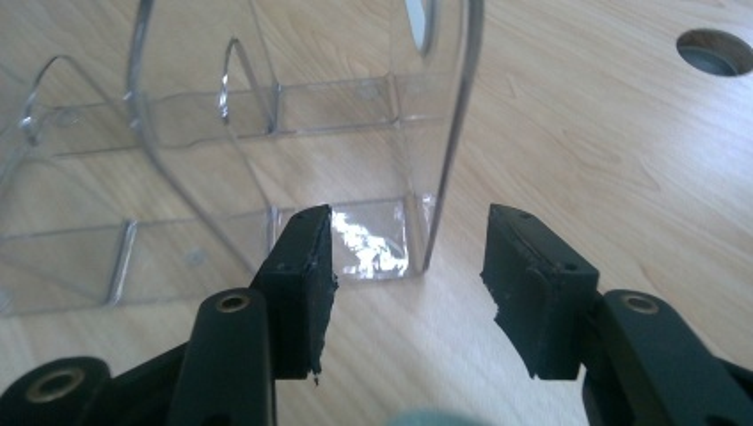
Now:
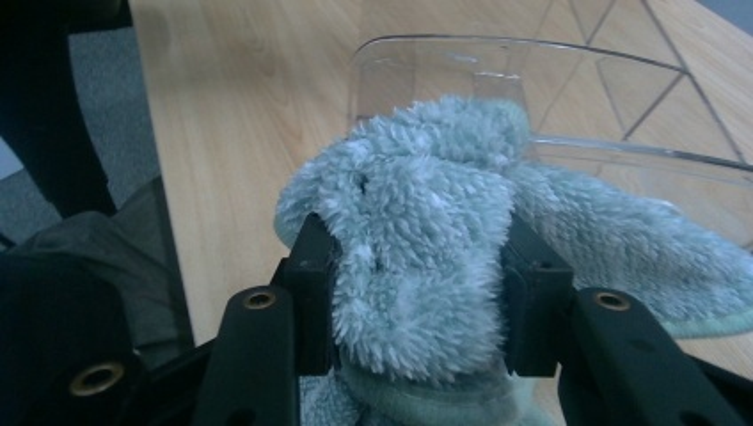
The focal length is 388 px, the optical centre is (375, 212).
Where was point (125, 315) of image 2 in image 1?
out of view
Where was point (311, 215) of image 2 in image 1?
on the gripper
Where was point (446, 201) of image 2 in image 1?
out of view
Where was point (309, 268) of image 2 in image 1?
on the gripper
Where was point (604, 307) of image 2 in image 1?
on the gripper
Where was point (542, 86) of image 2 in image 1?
[287, 28]
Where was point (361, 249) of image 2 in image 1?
moved
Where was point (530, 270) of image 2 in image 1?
on the gripper
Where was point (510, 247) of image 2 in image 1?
on the gripper
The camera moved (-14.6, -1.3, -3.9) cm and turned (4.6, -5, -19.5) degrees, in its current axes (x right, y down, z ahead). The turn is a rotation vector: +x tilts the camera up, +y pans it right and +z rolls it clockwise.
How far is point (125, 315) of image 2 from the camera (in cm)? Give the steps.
In image 1: out of view, so can't triangulate
Depth ≈ 29.5 cm
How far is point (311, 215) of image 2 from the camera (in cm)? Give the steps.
In image 1: it moves with the camera, so can't triangulate
Depth ≈ 9.6 cm
